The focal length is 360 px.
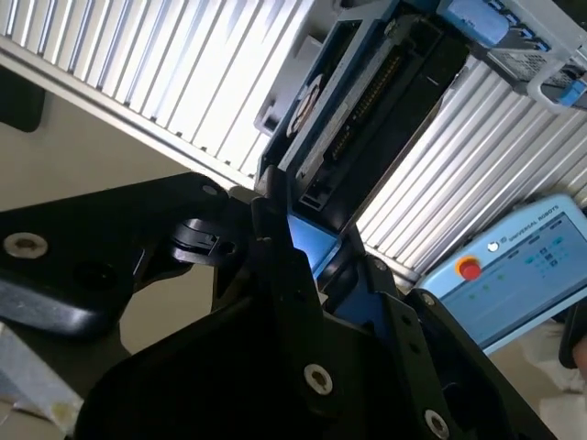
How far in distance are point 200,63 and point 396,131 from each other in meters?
0.432

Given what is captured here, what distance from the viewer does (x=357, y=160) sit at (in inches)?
4.94

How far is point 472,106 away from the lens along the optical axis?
0.500 metres

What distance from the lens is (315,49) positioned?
0.469 metres

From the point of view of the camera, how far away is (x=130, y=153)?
53.73 inches

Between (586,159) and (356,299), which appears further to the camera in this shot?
(586,159)

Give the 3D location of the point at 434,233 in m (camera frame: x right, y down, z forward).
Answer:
(0.232, 0.023, 0.593)

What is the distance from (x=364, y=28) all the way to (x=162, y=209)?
0.102 m

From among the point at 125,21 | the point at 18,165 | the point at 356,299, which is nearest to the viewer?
the point at 356,299

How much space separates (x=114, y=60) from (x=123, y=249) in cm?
50.6

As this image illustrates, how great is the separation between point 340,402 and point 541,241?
0.626 metres

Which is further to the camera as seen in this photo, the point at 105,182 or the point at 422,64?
the point at 105,182

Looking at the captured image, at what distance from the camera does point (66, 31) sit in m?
0.469

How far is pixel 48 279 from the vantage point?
6.2cm

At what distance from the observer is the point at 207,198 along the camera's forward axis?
0.103m

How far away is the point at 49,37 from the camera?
1.549 ft

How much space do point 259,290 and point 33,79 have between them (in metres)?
0.577

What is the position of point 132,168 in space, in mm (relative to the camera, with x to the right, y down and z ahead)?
(-617, -197, 1391)

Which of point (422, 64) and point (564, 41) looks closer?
point (422, 64)

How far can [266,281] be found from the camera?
0.083 meters

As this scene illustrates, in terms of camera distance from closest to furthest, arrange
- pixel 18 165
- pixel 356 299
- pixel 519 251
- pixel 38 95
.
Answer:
pixel 356 299, pixel 519 251, pixel 38 95, pixel 18 165

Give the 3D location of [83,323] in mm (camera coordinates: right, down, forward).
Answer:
(-36, 18, 62)

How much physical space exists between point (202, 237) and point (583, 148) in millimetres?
625
